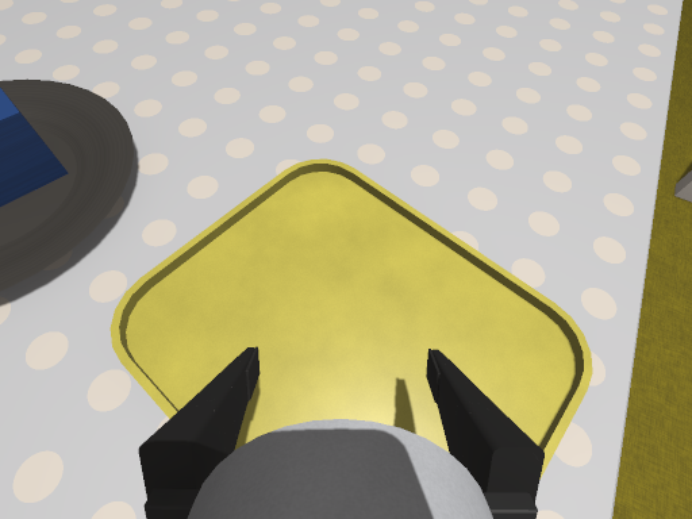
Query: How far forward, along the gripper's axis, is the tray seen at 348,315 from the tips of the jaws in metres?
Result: 0.063m
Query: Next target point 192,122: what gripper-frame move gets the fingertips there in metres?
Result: left: 0.126m, up: 0.107m, forward: 0.190m
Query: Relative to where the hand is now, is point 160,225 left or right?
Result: left
